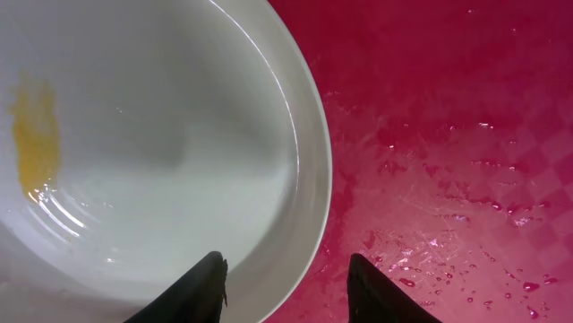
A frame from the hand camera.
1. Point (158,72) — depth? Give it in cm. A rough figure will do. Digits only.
12
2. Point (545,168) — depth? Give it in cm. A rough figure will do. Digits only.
13
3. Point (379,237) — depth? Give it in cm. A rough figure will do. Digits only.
14
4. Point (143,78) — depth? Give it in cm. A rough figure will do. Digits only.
12
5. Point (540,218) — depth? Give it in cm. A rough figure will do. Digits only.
14
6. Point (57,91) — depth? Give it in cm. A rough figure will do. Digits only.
12
